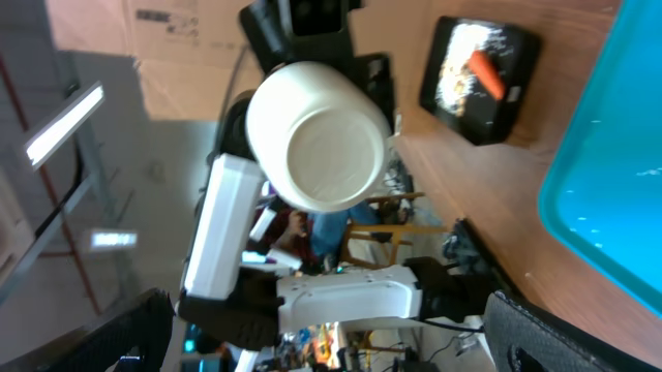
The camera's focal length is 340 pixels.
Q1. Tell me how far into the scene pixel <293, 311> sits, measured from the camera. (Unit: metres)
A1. 0.43 meters.

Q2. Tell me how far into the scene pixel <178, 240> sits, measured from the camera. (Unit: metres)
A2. 4.43 meters.

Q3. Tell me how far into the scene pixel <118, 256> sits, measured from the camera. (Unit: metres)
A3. 4.36 meters.

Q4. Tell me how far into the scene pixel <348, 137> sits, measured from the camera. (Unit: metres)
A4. 0.15 meters.

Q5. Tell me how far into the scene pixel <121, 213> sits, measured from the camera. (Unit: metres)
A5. 4.12 meters.

